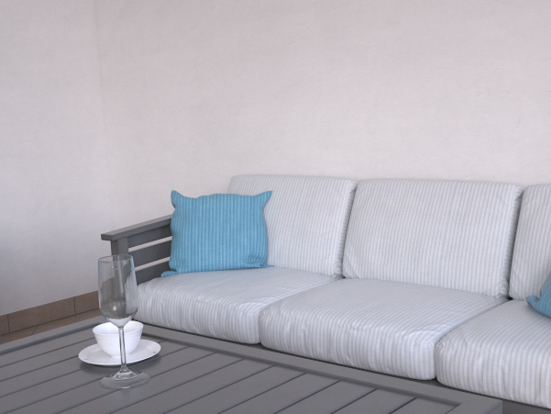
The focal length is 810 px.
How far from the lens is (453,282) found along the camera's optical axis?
2.81m

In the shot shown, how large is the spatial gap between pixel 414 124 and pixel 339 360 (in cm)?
109

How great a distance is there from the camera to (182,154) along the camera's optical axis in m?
4.04

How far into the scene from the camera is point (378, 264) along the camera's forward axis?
3004 millimetres

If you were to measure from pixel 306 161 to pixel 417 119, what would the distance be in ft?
1.89

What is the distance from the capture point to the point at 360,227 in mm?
3089

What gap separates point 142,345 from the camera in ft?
6.83

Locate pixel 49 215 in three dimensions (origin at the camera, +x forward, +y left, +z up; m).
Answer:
(4.16, 1.16, -0.04)

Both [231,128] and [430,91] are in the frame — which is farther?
[231,128]

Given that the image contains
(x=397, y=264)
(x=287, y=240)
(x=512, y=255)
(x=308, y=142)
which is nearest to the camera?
(x=512, y=255)

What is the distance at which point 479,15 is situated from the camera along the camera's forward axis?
2972 millimetres

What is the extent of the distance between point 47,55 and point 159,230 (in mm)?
1315

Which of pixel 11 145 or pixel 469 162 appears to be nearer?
pixel 469 162

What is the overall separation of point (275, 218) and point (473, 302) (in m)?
0.98

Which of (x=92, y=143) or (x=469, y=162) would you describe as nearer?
(x=469, y=162)

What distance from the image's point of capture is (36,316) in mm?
4122

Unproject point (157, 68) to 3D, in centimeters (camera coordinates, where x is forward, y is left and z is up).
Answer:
(408, 59, 69)

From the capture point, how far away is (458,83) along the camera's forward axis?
10.0 feet

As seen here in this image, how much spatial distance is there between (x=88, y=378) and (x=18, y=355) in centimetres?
30

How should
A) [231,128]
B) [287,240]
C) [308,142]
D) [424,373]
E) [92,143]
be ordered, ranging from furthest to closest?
[92,143] > [231,128] > [308,142] > [287,240] > [424,373]

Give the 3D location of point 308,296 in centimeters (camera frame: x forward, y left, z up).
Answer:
(280, -11, -31)

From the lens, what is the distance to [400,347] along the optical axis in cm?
240

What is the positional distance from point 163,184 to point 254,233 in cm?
101
